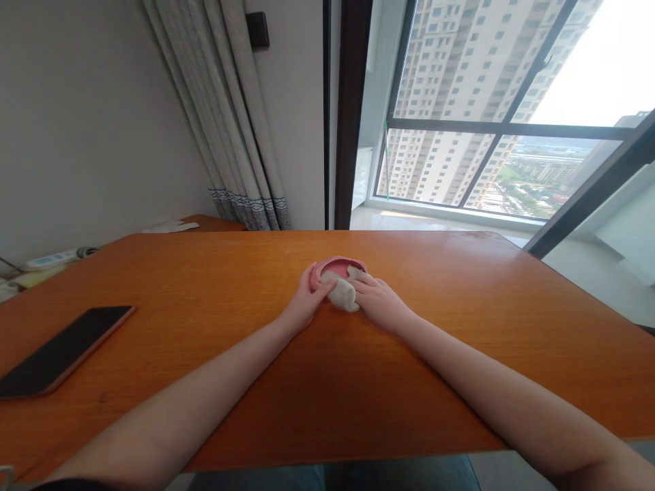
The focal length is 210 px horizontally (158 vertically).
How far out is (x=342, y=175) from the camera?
1025 millimetres

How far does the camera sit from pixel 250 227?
1.161m

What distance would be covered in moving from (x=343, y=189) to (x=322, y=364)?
0.979 meters

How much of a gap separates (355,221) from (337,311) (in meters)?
2.639

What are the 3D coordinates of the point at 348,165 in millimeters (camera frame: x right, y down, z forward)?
(99, -497, 971)

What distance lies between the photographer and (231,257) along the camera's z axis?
595 mm

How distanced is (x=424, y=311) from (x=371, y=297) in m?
0.159

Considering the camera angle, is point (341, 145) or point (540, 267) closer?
point (540, 267)

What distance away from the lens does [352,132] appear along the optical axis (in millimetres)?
854

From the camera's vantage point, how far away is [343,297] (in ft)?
1.037

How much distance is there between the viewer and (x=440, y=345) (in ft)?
0.869

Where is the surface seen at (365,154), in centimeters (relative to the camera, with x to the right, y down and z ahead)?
(40.5, -126.6, 217.1)

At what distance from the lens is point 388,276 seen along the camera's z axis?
1.635 ft

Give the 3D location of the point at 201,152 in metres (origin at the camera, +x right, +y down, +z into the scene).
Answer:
(-0.548, -0.542, 0.965)

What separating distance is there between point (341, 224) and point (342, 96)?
0.723 m

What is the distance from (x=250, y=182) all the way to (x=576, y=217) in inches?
52.65

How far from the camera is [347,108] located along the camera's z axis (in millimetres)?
798

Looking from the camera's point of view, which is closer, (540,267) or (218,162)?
(540,267)

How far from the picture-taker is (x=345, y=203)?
1127mm

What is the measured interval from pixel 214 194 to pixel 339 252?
3.064 feet
